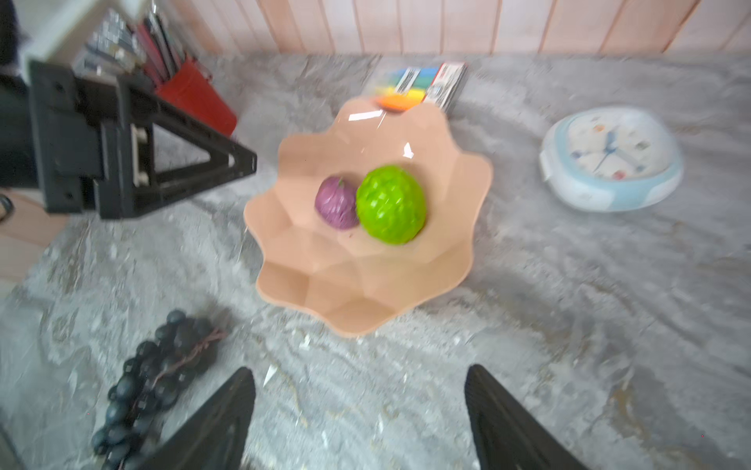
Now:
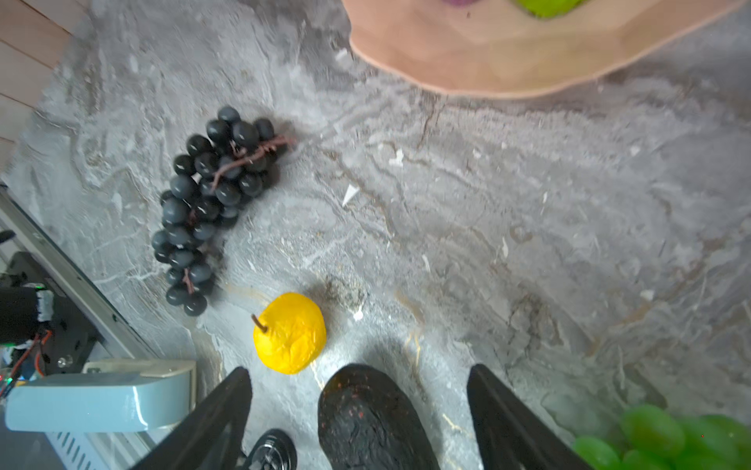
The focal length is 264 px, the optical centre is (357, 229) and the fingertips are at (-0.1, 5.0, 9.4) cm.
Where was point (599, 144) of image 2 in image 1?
[435, 335]
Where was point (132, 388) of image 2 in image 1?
out of view
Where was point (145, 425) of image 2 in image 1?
out of view
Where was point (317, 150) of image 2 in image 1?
[247, 334]
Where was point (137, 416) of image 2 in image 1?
out of view
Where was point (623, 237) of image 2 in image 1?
[457, 412]
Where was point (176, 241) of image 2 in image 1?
[114, 438]
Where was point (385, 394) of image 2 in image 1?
out of view
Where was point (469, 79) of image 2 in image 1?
[336, 305]
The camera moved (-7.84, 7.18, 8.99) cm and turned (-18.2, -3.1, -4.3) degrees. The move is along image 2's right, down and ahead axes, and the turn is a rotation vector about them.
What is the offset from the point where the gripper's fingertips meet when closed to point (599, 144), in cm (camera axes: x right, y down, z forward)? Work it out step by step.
Same point in image 1: (435, 335)
Lens distortion: small
Corrected for the turn = (435, 335) rotated by (18.2, 3.1, 4.3) degrees = (440, 253)
Disparity in x = 440 − 599 = -159 px
Pixels from centre = 440 − 357 = 83 px
Depth = (focal length × move right − pixels from centre × move ahead) ÷ disparity = (264 × (-7.84) − 83 × 8.99) ÷ (-159) = (-2069.76 − 746.17) ÷ (-159) = -2815.93 ÷ (-159) = 17.7 cm
Right of the camera ≈ 16.4 cm
Down from the camera ≈ -5.4 cm
From the fingertips = (right, down, depth) − fingertips = (16.4, -5.4, 17.7) − (-0.1, 5.0, 9.4) = (16.5, -10.4, 8.3) cm
Between the fingers? no
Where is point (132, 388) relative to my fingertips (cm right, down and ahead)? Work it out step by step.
Same point in image 1: out of view, so can't triangulate
Estimated depth ≈ 20.3 cm
Right of the camera ≈ -17.4 cm
Down from the camera ≈ 11.5 cm
From the fingertips = (right, down, depth) − fingertips = (-17.4, 11.5, 20.3) − (-0.1, 5.0, 9.4) = (-17.3, 6.5, 10.9) cm
Between the fingers? no
